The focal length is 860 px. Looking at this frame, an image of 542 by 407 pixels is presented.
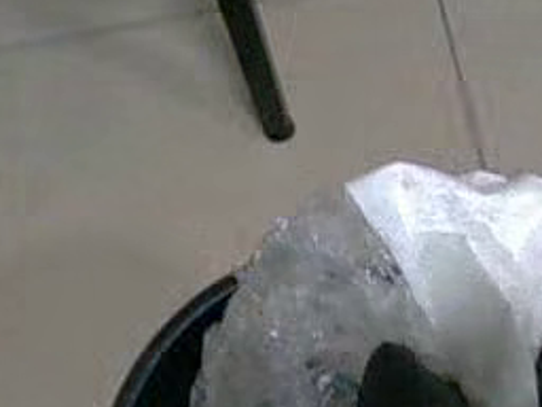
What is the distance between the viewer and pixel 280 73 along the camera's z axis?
34.09 inches

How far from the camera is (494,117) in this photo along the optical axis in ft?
2.644

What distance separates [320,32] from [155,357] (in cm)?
49.0

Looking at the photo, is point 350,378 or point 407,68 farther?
point 407,68

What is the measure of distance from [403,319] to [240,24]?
2.015 ft

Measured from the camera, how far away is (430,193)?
0.113 metres

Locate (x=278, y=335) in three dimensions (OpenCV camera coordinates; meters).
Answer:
(0.001, 0.019, 0.123)

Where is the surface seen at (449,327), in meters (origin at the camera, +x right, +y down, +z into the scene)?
(0.020, 0.014, 0.094)

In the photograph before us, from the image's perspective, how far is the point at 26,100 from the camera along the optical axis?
899mm

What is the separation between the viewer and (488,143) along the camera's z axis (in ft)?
2.613

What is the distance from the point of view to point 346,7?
34.74 inches

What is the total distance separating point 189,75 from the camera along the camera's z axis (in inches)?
34.65

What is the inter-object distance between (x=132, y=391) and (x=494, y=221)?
1.252ft

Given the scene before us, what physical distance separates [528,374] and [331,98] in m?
0.772

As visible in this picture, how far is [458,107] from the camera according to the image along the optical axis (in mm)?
818

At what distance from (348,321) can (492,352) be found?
27 millimetres

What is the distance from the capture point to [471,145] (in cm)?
79.8

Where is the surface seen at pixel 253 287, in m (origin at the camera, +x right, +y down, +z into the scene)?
(-0.003, 0.013, 0.141)
